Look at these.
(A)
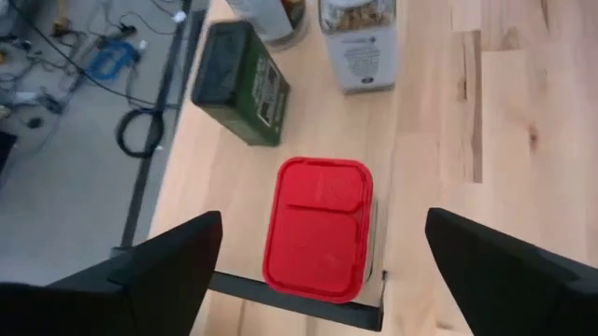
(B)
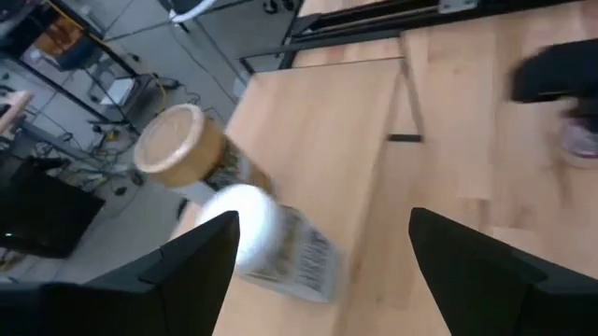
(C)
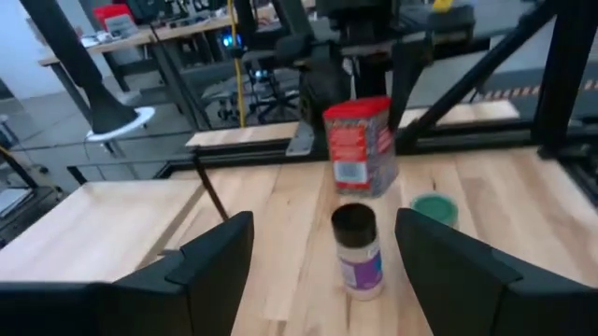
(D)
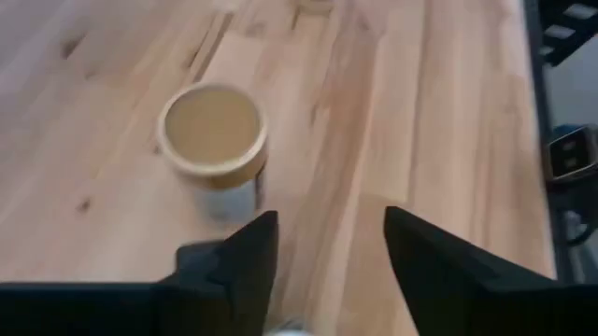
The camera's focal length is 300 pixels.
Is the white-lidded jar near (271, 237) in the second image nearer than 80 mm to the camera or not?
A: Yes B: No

B

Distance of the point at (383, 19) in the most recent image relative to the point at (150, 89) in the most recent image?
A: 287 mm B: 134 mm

A

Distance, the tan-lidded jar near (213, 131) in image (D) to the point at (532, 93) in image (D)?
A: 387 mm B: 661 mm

A

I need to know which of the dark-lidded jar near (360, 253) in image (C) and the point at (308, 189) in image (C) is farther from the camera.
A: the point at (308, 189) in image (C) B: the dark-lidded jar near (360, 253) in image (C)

A

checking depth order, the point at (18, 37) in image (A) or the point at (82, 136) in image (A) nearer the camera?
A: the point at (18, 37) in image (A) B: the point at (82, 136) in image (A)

B

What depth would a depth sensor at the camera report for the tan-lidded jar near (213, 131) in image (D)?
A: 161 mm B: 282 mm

A

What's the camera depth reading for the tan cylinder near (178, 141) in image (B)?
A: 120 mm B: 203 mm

B

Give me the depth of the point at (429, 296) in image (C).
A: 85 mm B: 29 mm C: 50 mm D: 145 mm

A

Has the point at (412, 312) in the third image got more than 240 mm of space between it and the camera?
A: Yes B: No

A

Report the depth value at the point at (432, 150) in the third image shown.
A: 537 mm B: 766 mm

A

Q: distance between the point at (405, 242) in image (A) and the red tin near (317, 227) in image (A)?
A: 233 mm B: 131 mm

A

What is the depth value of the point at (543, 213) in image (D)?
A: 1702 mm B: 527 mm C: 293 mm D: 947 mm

C

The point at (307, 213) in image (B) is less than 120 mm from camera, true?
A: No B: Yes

A

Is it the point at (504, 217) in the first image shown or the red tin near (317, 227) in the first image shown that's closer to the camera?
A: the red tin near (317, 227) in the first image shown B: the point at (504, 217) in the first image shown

A

